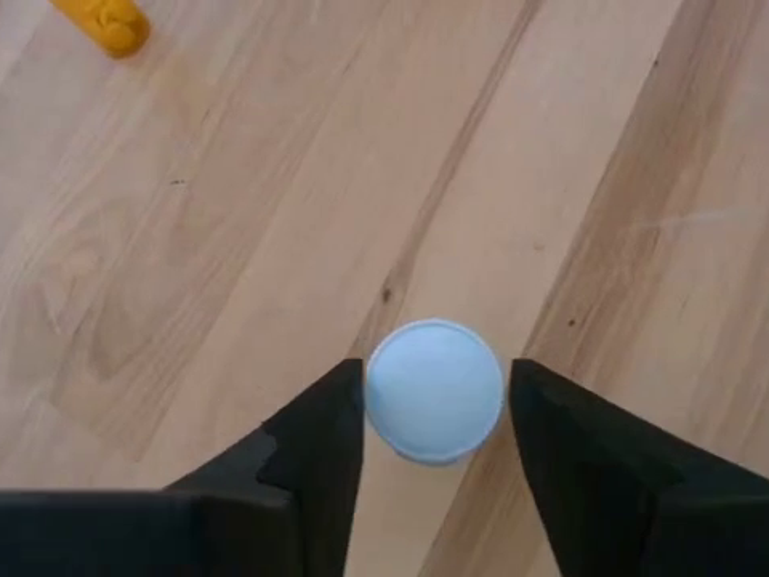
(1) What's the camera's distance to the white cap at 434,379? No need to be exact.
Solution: 4 in
